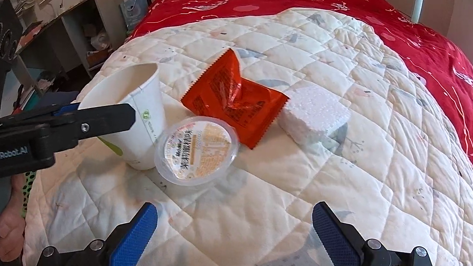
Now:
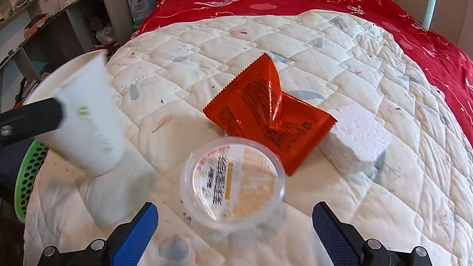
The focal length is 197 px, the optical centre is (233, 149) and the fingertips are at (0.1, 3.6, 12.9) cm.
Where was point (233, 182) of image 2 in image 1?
[196, 150]
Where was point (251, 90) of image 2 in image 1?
[217, 80]
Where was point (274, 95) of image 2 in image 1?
[234, 81]
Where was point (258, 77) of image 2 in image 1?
[223, 68]
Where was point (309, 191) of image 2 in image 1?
[268, 161]
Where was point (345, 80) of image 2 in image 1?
[314, 69]
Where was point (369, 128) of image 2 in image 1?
[325, 104]
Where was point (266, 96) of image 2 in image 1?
[227, 82]
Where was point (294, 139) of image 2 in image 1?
[250, 115]
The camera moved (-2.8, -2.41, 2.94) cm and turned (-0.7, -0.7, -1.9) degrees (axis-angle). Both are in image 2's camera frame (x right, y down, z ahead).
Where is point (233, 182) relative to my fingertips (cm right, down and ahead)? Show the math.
In image 1: (196, 150)
Lens distortion: small
Corrected for the turn = (196, 150) rotated by (0.7, 0.7, 1.9) degrees = (199, 146)
Parallax in y = 146 - 182 = -36 px
Pixels from centre = 146 - 149 = -3 px
Depth = (focal length * move down - pixels from centre * move ahead) / parallax = (197 * (-2.41) - (-3) * 2.94) / (-36) = (-474.77 - (-8.82)) / (-36) = -465.95 / (-36) = 12.9 cm
Right of the camera = (x - centre x) * depth / focal length = (233 - 233) * 12.9 / 197 = 0.0 cm
Down from the camera = (y - centre y) * depth / focal length = (182 - 149) * 12.9 / 197 = 2.2 cm
From the fingertips = (right, down, depth) - fingertips = (0.0, 2.2, 12.9) - (0.1, 3.6, 12.9) = (-0.1, -1.4, 0.0) cm
Between the fingers? maybe
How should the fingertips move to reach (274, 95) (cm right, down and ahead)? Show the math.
In image 1: (234, 81)
Lens distortion: small
Corrected for the turn = (234, 81) rotated by (0.7, 0.7, 1.9) degrees = (239, 78)
Parallax in x = 239 - 274 = -35 px
Pixels from centre = 239 - 233 = 6 px
Depth = (focal length * move right - pixels from centre * move ahead) / parallax = (197 * (-2.8) - 6 * 2.94) / (-35) = (-551.6 - 17.64) / (-35) = -569.24 / (-35) = 16.3 cm
Right of the camera ~ 3.5 cm
Down from the camera ~ -4.7 cm
From the fingertips = (right, down, depth) - fingertips = (3.5, -4.7, 16.3) - (0.1, 3.6, 12.9) = (3.4, -8.3, 3.4) cm
Between the fingers? no
